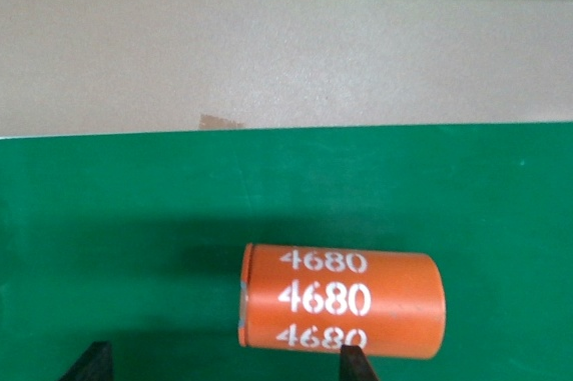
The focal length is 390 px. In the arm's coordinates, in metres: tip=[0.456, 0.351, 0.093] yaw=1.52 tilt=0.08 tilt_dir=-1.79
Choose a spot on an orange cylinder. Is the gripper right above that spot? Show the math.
Orange cylinder: pixel (314, 299)
Spot straight below the gripper: (237, 327)
Error right in the image ≈ 0.035 m
Error up in the image ≈ 0.030 m
Image right, in the arm's axes = (cos(yaw), sin(yaw)) = (cos(1.52), sin(1.52)) = (0.051, 0.999)
Image up, in the arm's axes = (-sin(yaw), cos(yaw)) = (-0.999, 0.051)
Move = error right * image right + error up * image up = 0.035 * (0.051, 0.999) + 0.030 * (-0.999, 0.051) = (-0.028, 0.036) m
Target = tip + move = (0.456, 0.351) + (-0.028, 0.036) = (0.428, 0.387) m
Distance to move = sqrt((-0.028)^2 + 0.036^2) = 0.046 m
Lined up (within 0.02 m)? 0.046 >= 0.02, so no
